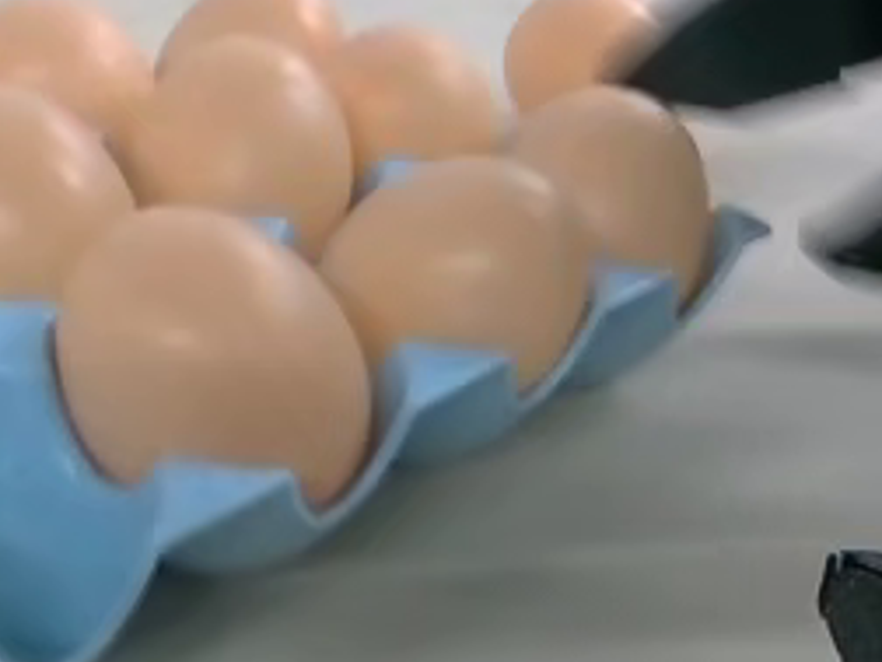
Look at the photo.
- Do you know how wide the tan-orange egg located at x=208, y=348 is?
- I'd put it at 4.3 cm.
